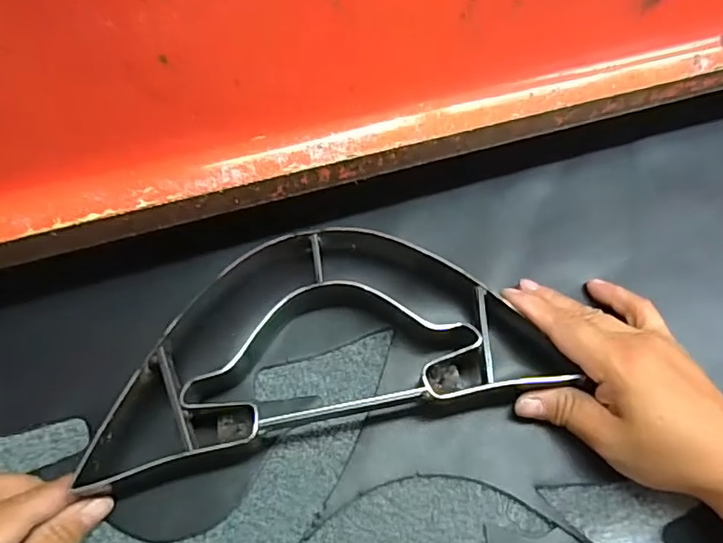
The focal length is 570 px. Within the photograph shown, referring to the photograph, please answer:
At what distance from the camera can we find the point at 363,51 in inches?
12.12

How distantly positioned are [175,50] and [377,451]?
23.5 cm

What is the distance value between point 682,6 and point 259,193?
11.31 inches

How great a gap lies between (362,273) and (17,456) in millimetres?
220

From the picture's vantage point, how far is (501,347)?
354 millimetres

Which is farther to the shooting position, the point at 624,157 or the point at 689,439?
the point at 624,157

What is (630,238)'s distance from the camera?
1.295 ft

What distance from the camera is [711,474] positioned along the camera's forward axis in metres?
0.272

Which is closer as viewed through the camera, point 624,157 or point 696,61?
point 696,61

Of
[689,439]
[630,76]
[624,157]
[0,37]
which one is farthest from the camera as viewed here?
[624,157]

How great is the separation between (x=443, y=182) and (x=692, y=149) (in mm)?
203

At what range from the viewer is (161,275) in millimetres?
397

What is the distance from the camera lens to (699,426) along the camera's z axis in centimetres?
27.7

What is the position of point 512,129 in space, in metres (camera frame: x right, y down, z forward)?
(0.098, -0.092, 0.365)

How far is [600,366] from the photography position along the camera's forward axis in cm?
29.8

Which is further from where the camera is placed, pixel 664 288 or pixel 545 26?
pixel 664 288

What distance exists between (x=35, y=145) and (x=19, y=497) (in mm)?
172

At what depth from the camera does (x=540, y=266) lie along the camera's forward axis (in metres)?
0.383

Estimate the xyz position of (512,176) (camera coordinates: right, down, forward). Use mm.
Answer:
(114, -71, 423)

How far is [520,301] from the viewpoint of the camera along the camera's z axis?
1.084 ft

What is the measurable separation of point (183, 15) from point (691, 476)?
327mm

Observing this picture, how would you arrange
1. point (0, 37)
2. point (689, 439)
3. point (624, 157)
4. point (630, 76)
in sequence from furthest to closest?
1. point (624, 157)
2. point (630, 76)
3. point (689, 439)
4. point (0, 37)

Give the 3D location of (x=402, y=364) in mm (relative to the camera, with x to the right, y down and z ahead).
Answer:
(26, 58, 355)
